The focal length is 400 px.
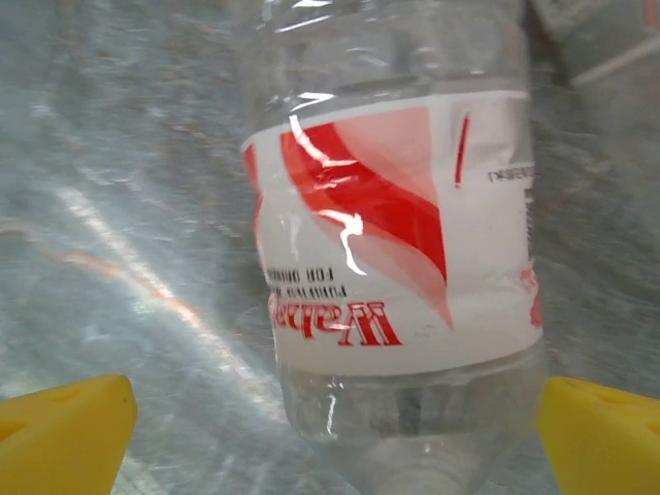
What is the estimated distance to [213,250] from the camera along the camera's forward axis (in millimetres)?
137

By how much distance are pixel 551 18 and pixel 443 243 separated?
7.4cm

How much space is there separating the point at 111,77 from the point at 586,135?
6.04 inches

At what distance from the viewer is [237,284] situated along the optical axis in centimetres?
13.8

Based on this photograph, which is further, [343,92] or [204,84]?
[204,84]

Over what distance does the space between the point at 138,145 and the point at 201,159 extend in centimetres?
2.2

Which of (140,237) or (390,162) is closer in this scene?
(390,162)

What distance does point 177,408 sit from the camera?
145 millimetres

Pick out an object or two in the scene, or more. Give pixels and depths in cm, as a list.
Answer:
- grey marbled table [103,206]: 13.7 cm

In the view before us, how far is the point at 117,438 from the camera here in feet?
0.286

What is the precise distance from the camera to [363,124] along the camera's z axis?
0.249 feet

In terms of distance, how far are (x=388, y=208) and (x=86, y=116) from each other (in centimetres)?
11.5

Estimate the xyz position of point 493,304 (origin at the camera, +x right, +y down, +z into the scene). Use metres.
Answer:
(0.032, 0.012, 0.081)

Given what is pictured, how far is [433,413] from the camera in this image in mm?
82

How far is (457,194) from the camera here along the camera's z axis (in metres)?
0.077

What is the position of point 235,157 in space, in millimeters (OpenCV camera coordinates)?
(-32, -29, 132)

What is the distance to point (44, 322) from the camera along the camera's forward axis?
0.472ft
